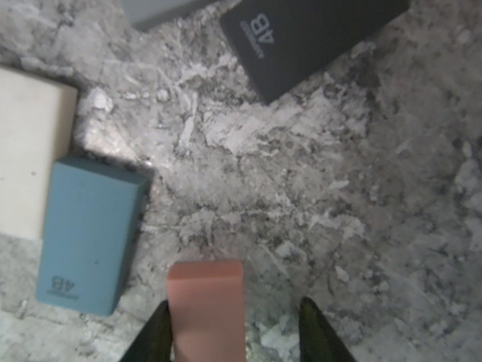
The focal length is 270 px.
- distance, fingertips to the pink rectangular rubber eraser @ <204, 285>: 0.8in
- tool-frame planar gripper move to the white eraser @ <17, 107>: 2.4in left, 2.7in up
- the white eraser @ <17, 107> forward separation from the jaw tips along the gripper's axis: 0.4in
